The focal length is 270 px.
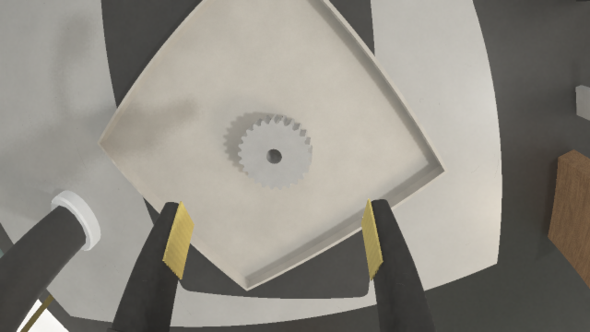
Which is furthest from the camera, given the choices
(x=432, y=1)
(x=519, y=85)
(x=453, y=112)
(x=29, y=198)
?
(x=519, y=85)

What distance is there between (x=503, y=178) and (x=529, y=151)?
0.190 m

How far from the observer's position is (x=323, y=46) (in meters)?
0.188

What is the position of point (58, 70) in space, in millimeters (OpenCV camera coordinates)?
(-270, -109, 214)

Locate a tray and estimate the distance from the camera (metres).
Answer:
[248,84], 0.205 metres

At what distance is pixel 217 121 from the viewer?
0.720 ft

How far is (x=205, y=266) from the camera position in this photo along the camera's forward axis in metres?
0.296

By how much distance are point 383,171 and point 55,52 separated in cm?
37.3

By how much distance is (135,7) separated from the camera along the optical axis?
0.608 feet

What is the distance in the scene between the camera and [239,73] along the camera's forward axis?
0.662ft

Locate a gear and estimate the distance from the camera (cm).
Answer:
(271,162), 21.1 cm

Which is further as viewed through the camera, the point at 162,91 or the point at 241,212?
the point at 241,212

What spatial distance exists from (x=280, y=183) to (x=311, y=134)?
0.047 meters

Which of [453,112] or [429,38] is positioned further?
[453,112]

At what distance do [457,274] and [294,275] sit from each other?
19.9 centimetres

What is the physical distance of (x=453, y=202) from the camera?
0.765ft

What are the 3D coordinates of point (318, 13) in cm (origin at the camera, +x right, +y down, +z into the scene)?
(1.7, -11.2, 17.8)

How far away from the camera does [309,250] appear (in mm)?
262

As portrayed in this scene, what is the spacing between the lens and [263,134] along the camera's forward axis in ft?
0.660
